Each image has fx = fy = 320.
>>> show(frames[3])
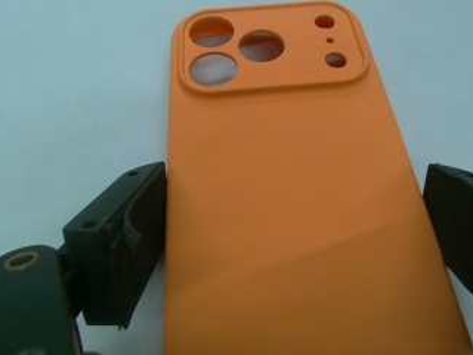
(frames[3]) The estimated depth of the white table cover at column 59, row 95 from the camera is thirteen centimetres.
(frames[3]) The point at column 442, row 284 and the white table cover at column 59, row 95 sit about fourteen centimetres from each other.
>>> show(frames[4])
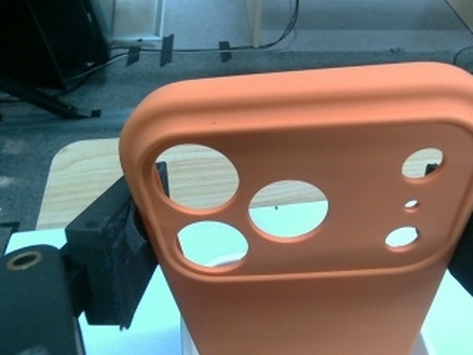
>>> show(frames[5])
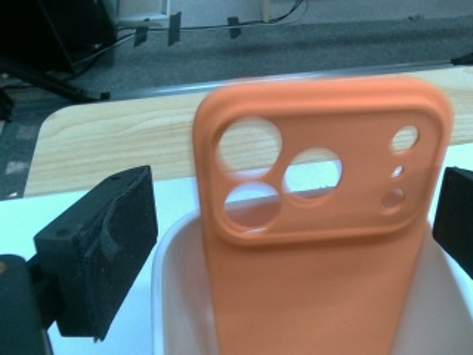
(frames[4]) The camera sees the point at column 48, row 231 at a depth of twenty-five centimetres.
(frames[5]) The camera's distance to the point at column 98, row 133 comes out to twenty-eight centimetres.
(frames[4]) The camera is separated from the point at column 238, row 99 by six centimetres.
